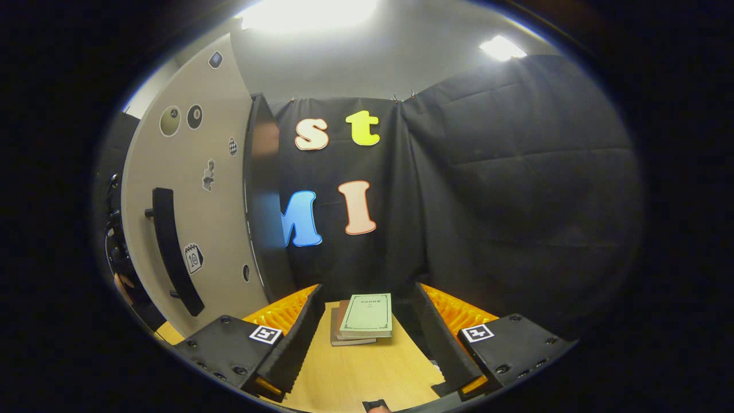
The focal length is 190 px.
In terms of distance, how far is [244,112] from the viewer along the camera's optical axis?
30.8cm

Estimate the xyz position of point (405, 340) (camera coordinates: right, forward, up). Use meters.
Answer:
(0.116, 0.432, -0.460)

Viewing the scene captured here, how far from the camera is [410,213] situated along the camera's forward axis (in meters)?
0.87

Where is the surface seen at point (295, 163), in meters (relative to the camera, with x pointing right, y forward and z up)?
(-0.365, 0.844, 0.272)

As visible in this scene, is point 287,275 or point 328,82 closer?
point 287,275

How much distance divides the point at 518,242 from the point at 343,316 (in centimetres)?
70.9

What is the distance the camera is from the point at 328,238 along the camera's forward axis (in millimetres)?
856

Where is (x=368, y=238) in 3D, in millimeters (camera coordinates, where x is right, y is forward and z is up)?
(1, 892, -157)

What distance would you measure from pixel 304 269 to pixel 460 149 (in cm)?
97.7

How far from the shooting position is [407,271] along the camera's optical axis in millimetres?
857

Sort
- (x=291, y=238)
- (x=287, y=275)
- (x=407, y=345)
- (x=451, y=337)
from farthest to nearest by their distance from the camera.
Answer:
1. (x=291, y=238)
2. (x=287, y=275)
3. (x=407, y=345)
4. (x=451, y=337)

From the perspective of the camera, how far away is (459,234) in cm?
73.2

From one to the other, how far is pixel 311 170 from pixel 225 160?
2.002 feet

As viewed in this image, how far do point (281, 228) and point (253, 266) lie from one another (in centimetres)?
31.7

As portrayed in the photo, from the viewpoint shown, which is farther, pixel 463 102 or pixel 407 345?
pixel 463 102

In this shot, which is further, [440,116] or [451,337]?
[440,116]

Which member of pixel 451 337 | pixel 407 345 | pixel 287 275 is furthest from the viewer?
pixel 287 275

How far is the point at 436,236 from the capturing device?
2.636 ft

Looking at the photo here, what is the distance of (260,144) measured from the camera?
40.8cm

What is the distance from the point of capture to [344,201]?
88.2 centimetres

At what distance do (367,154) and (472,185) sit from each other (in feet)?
1.80

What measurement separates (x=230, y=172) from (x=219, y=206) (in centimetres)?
8.8

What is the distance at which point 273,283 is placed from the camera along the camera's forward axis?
40.5 cm
